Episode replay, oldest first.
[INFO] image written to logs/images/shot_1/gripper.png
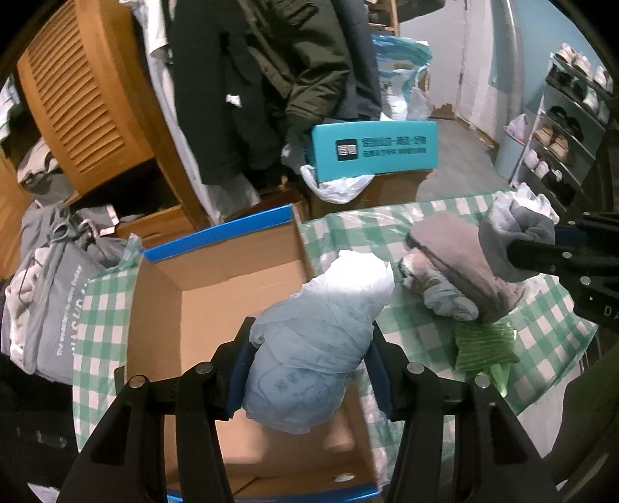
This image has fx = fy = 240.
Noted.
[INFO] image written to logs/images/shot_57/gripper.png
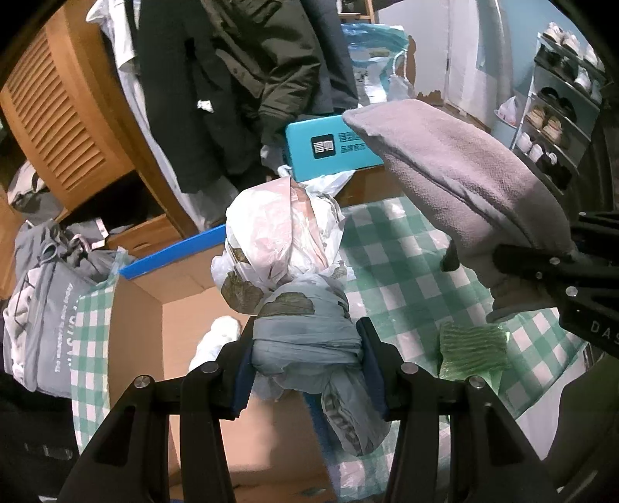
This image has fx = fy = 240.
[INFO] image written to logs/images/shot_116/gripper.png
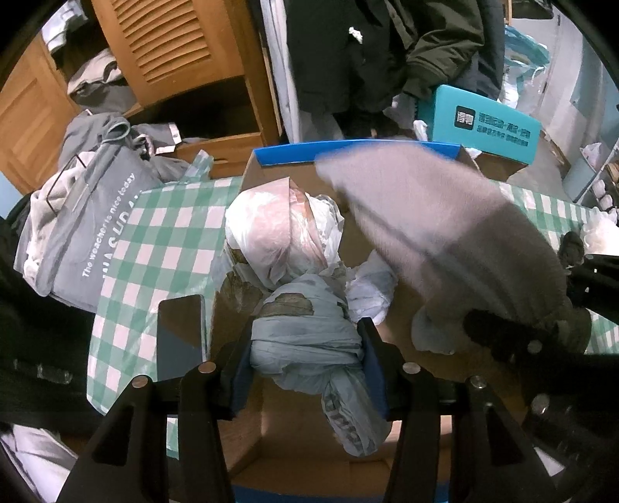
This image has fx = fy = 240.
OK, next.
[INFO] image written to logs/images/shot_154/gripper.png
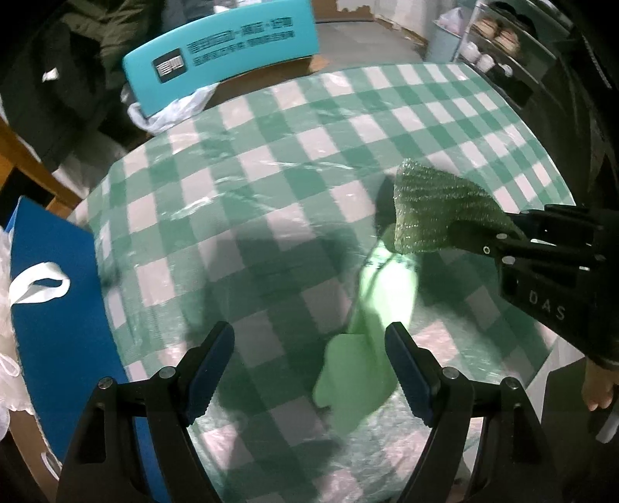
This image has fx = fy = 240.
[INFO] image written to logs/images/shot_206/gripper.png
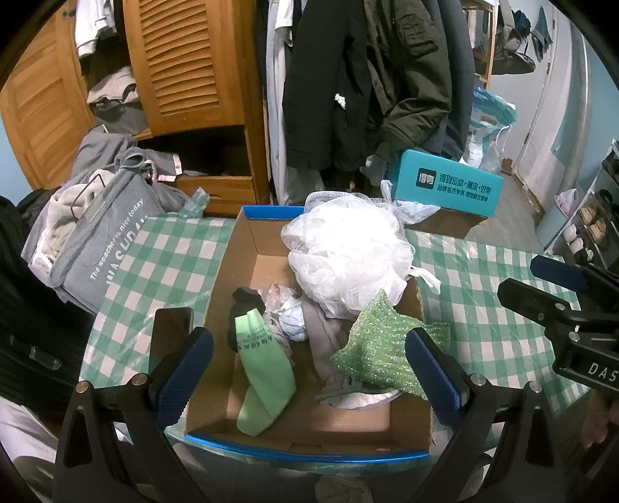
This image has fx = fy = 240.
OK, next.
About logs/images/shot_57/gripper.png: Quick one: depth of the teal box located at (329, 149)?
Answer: Roughly 48.0 cm from the viewpoint.
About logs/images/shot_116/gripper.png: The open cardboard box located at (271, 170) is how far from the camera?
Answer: Approximately 24.5 cm.
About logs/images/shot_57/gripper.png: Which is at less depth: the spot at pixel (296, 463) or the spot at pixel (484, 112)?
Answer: Looks like the spot at pixel (296, 463).
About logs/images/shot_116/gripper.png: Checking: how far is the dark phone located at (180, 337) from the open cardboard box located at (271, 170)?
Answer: Approximately 22.8 cm.
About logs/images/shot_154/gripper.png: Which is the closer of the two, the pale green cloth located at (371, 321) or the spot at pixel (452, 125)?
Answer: Going with the pale green cloth located at (371, 321).
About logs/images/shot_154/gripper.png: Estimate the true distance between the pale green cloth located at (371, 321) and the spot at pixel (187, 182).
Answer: Somewhere around 19.4 cm.
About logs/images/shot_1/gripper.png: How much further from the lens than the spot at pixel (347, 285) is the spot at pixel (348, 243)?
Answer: It's 25.3 cm deeper.
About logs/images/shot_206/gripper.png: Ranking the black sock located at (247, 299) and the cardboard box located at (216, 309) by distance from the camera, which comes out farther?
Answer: My answer is the black sock.
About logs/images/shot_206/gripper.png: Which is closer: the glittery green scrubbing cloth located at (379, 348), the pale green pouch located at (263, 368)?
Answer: Looks like the glittery green scrubbing cloth.
